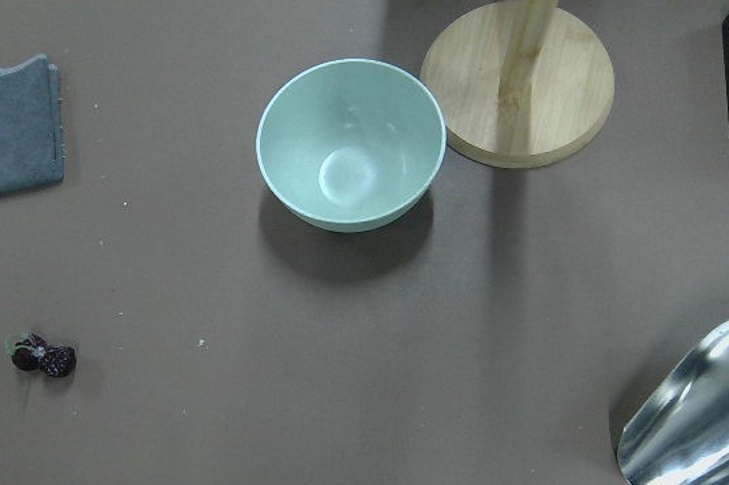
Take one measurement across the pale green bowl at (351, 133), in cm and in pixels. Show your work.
Real size: about 13.0 cm
Opposite edges: (288, 206), (415, 79)
Size in pixels = sqrt((415 - 288)^2 + (206 - 79)^2) = 180 px
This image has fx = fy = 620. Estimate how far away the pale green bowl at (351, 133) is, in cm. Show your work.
Depth = focal length * real size / size in pixels = 620 * 13.0 / 180 = 44.8 cm
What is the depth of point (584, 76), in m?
0.482
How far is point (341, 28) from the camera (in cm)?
53.3
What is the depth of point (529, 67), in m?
0.460
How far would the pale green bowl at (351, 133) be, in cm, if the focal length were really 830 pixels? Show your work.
Depth = focal length * real size / size in pixels = 830 * 13.0 / 180 = 59.9 cm
